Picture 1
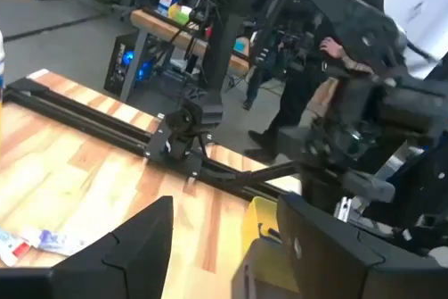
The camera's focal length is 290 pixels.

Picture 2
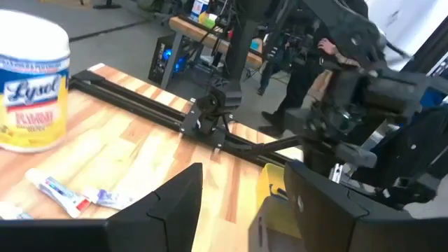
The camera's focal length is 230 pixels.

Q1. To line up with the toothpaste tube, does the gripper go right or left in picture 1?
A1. left

